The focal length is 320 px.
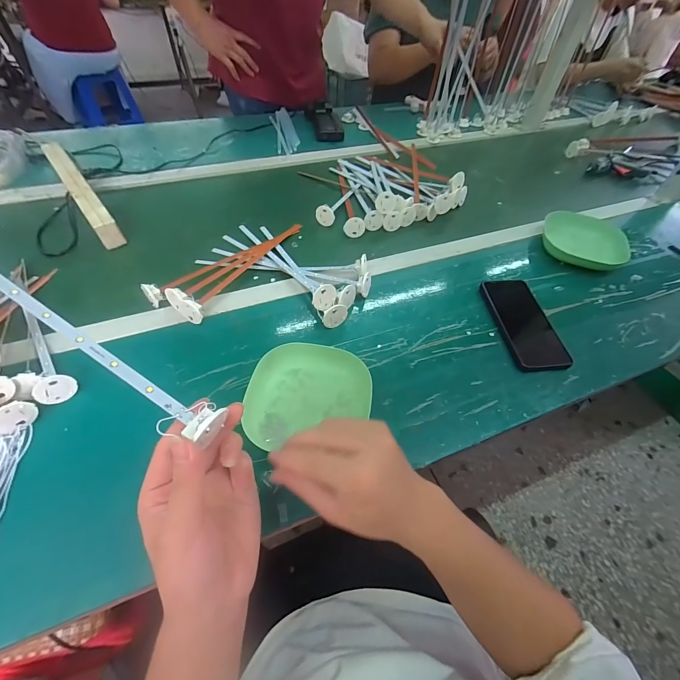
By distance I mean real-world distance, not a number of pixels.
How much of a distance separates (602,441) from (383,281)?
3.847ft

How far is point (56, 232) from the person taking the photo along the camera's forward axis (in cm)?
59.7

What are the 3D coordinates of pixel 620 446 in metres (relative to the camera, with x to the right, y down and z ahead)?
(1.009, 0.383, 1.168)

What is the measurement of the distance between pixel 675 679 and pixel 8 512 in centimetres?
143.7

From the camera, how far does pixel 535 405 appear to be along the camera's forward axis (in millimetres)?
417

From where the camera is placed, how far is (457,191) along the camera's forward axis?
0.668 meters

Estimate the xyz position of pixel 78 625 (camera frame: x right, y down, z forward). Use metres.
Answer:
(-0.358, 0.391, 0.445)

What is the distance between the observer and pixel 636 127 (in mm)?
1217

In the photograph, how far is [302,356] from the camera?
418 millimetres

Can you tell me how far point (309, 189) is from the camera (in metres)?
0.729

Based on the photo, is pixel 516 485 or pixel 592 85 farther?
pixel 592 85

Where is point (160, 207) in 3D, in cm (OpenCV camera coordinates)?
(-36.2, -26.7, 65.7)

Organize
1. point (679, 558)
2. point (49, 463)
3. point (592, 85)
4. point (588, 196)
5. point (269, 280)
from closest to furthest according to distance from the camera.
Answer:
point (49, 463)
point (269, 280)
point (588, 196)
point (679, 558)
point (592, 85)

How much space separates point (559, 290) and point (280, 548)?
67.9 cm

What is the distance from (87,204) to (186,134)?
0.452 meters

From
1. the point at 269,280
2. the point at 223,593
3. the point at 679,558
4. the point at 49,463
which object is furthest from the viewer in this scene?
the point at 679,558

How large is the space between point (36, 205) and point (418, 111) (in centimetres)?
108.8

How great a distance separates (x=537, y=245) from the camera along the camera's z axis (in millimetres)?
627

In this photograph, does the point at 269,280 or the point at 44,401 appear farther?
the point at 269,280

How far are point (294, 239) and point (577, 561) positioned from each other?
1191mm

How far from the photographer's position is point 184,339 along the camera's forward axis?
0.450 m

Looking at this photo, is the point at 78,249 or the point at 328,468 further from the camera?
the point at 78,249

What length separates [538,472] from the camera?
1102 mm
